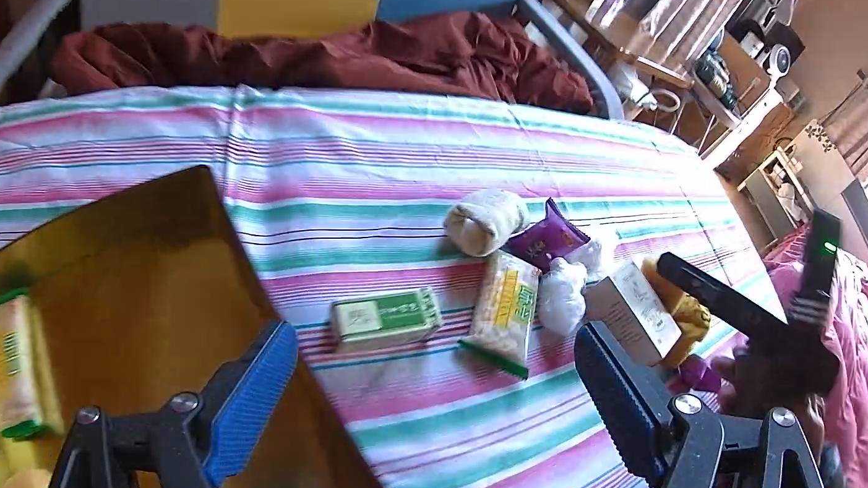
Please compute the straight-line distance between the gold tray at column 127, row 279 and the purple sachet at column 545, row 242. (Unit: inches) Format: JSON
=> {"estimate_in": 13.9}
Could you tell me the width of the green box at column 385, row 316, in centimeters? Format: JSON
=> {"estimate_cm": 3.5}
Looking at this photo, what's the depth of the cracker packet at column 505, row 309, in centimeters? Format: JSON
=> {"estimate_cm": 29.0}
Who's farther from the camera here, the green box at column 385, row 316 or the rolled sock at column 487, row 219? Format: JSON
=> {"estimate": "rolled sock"}
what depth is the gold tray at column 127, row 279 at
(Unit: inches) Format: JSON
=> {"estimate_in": 8.3}
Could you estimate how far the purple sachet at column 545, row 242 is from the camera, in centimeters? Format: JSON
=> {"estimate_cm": 33.9}
